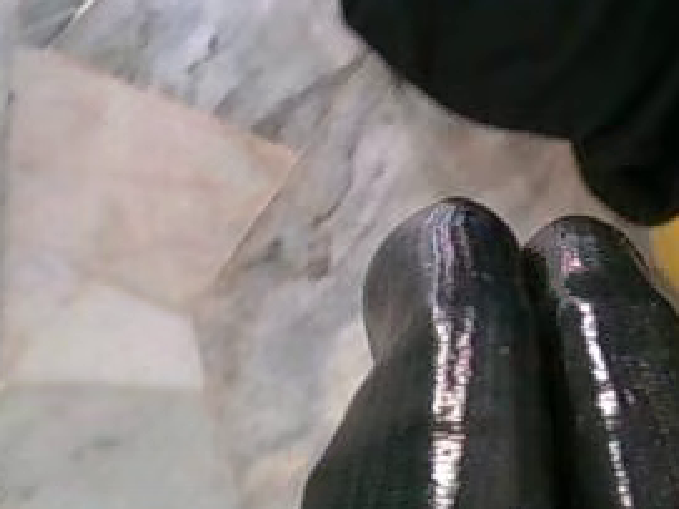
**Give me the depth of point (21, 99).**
approx. 105.5 cm

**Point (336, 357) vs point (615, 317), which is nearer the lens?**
point (615, 317)

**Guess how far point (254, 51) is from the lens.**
approx. 108.7 cm

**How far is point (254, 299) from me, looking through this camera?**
approx. 92.1 cm

